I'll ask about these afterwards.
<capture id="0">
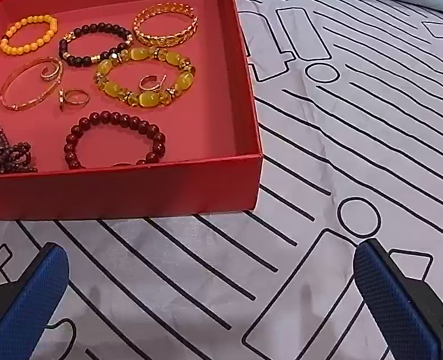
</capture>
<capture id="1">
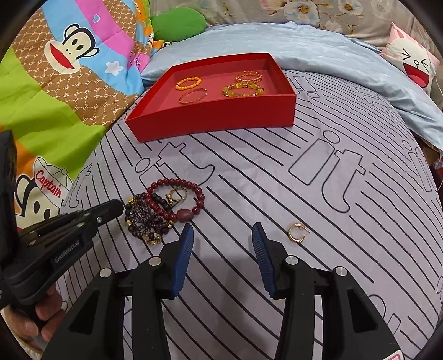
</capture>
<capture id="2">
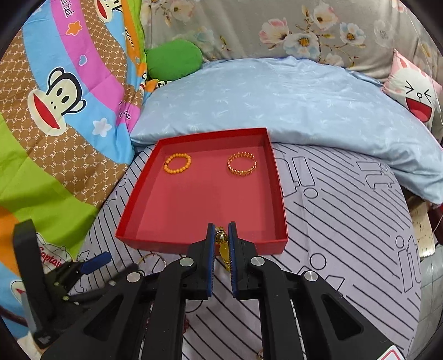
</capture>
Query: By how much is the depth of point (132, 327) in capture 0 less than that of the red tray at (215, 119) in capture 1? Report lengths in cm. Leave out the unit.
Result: 4.9
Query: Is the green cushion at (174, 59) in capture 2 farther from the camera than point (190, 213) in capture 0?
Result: yep
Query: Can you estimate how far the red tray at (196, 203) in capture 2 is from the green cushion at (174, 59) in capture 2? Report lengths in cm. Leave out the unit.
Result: 87.7
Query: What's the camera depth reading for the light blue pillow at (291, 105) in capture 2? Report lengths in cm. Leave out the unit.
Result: 41.3
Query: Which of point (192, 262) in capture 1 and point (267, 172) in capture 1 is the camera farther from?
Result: point (267, 172) in capture 1
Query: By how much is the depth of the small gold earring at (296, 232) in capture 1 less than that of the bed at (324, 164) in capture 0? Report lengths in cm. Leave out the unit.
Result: 6.6
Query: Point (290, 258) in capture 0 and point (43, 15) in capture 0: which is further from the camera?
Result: point (43, 15) in capture 0
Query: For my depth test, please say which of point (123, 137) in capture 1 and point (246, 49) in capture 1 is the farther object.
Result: point (246, 49) in capture 1
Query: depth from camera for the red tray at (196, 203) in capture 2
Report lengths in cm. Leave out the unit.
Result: 29.2
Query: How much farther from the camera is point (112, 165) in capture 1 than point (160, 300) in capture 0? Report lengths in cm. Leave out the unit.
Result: 7.5
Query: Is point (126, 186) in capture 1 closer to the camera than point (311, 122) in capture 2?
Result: yep
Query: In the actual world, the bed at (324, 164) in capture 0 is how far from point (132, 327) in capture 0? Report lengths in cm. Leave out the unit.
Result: 14.1
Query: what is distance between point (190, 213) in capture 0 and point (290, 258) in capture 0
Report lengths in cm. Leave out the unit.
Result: 5.8
